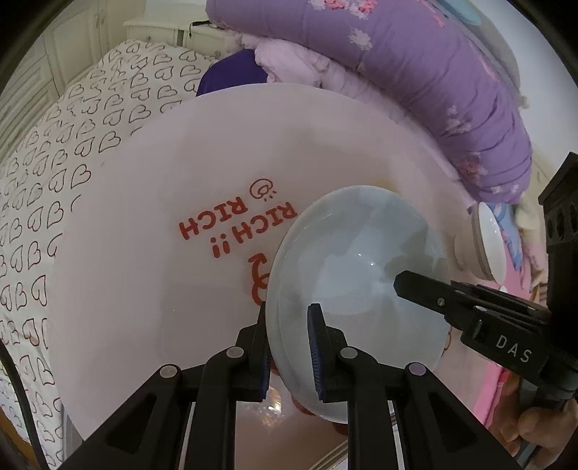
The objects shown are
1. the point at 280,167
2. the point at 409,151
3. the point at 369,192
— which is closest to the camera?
the point at 369,192

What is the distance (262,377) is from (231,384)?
0.44 inches

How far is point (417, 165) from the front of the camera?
10.72 inches

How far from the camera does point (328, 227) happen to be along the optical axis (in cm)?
13.0

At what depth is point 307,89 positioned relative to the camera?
22.7 centimetres

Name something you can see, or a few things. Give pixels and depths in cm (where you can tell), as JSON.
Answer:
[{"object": "round pink table", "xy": [163, 289], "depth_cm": 13.3}, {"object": "purple quilt", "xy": [434, 72]}, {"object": "heart-patterned sheet", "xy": [54, 181]}, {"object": "pale blue plate", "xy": [361, 260], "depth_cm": 15.1}]

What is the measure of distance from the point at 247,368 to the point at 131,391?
114mm

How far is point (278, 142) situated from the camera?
19.2 centimetres

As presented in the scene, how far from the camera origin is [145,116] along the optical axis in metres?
0.551

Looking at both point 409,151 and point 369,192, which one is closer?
point 369,192

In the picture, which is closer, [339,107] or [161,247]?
[161,247]

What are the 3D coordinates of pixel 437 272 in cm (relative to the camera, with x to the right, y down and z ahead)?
(10.0, 1.3, 12.8)

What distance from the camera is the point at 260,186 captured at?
175mm

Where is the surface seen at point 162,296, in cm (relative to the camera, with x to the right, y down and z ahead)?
(-8.4, 2.9, 13.2)

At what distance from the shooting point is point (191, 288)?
0.140m

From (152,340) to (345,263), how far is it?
0.465ft

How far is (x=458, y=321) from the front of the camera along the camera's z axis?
0.092m

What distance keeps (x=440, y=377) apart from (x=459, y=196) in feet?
1.008
